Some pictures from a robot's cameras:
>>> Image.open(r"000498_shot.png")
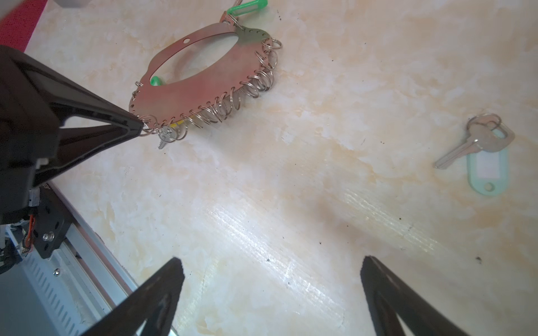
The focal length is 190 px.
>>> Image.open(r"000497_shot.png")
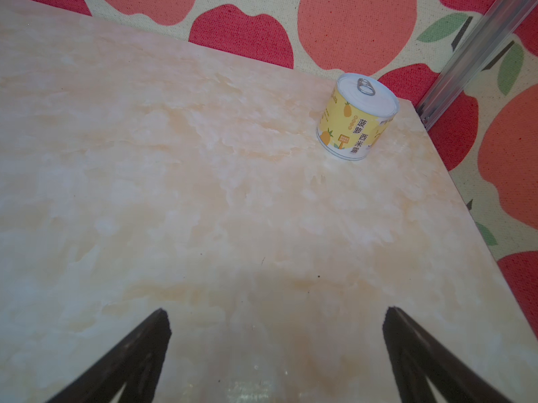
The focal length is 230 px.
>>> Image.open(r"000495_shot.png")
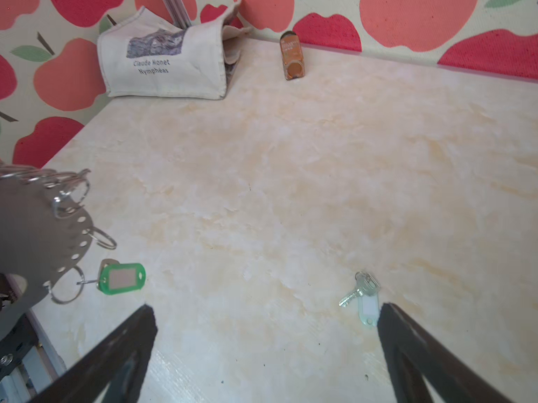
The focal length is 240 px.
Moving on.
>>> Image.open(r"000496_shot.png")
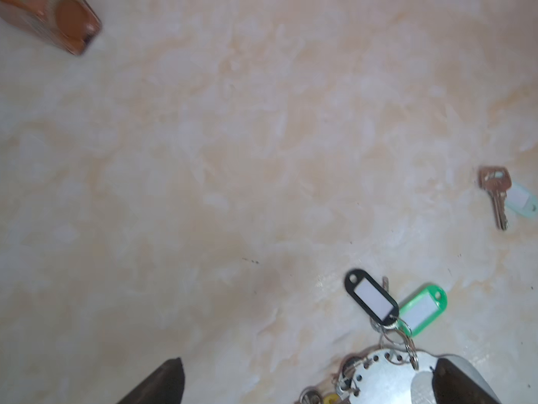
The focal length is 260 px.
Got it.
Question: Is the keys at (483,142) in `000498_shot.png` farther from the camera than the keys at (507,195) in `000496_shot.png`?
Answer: no

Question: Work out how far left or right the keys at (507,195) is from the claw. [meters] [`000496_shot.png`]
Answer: right: 0.180

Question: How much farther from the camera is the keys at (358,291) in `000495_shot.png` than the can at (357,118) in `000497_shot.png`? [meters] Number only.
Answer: 0.053

